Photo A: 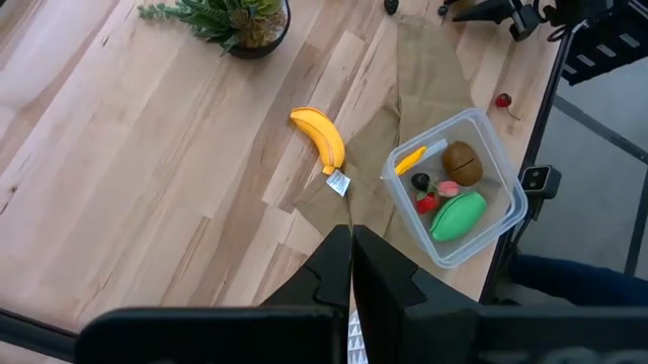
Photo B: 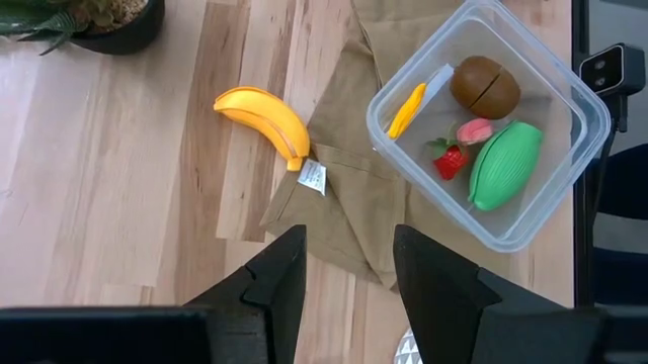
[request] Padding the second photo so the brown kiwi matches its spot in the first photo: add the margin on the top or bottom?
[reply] top
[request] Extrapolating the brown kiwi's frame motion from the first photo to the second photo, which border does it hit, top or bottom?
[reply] top
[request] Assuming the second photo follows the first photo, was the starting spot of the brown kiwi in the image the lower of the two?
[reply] yes
